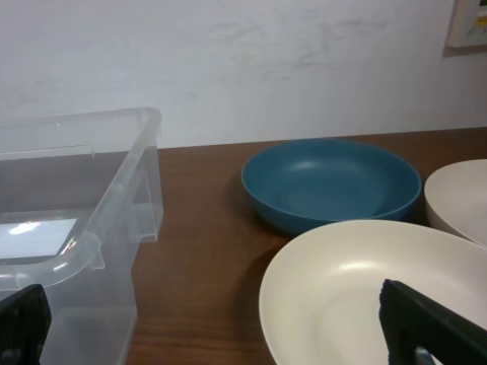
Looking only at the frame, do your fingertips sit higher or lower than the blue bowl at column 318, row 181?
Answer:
Lower.
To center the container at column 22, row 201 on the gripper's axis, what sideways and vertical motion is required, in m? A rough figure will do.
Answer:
Left by 0.26 m / down by 0.15 m.
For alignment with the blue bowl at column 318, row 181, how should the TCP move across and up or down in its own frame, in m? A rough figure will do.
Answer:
Right by 0.16 m / down by 0.12 m.
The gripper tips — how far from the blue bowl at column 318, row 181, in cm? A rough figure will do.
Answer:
41 cm.
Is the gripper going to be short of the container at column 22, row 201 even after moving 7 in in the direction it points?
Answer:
Yep.
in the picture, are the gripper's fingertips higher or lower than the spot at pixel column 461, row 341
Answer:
Higher.
